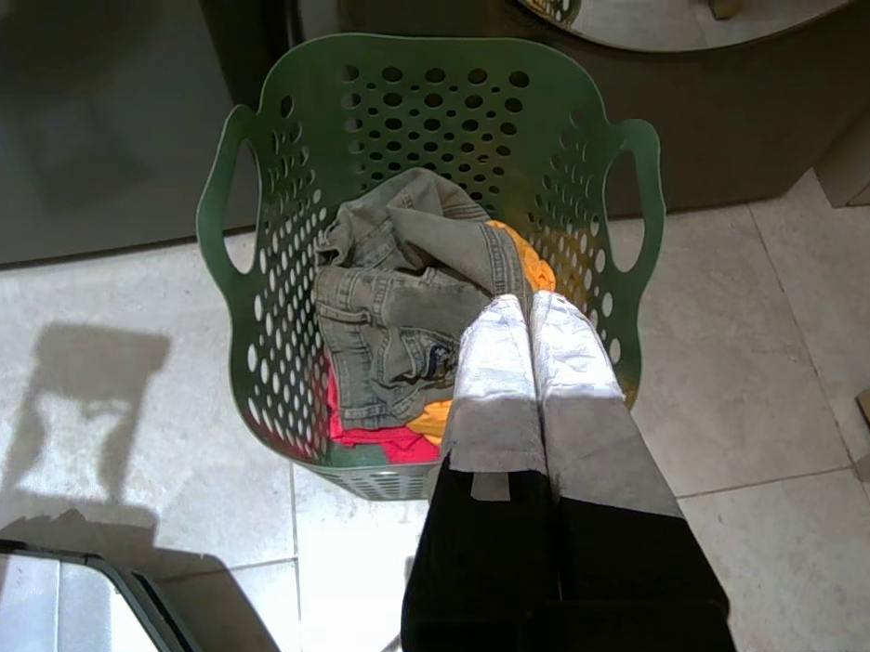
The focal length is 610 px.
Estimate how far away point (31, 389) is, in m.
0.669
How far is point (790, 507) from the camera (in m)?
0.705
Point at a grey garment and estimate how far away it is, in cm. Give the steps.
Position in the image: (419, 263)
Edges: (324, 341), (511, 238)
Size in the image = √((511 - 324)² + (341 - 238)²) = 213 px
Real size ≈ 21.2 cm
Distance from the camera = focal length · real size / size in the image = 610 · 21.2 / 213 = 60.7 cm
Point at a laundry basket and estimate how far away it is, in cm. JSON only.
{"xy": [477, 110], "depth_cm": 59.0}
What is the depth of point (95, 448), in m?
0.649
